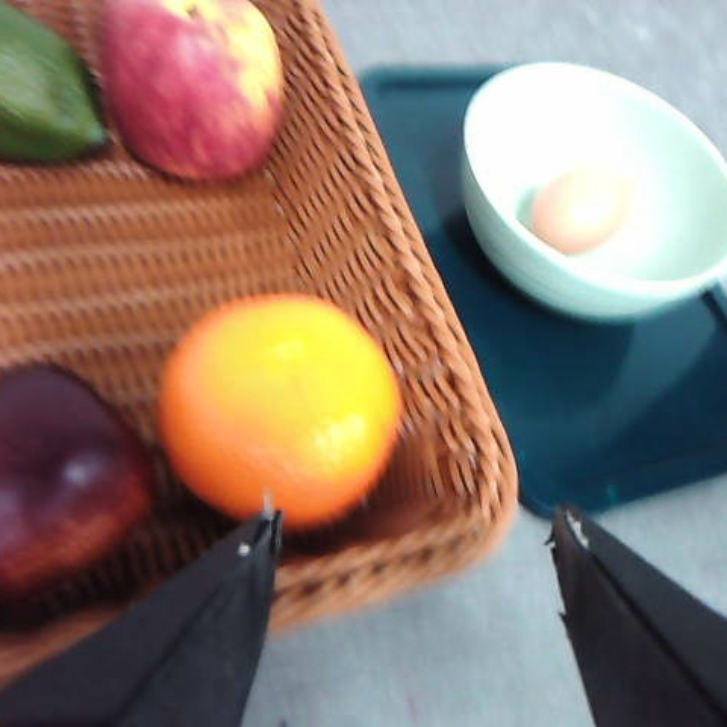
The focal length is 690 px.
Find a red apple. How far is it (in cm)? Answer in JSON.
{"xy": [193, 84], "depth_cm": 26.2}
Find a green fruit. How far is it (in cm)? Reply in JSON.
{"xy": [3, 84], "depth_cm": 25.7}
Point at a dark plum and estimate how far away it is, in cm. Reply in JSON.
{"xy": [18, 485], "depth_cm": 17.7}
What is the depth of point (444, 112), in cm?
40.2
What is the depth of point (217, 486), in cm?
20.5
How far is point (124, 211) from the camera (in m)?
0.297
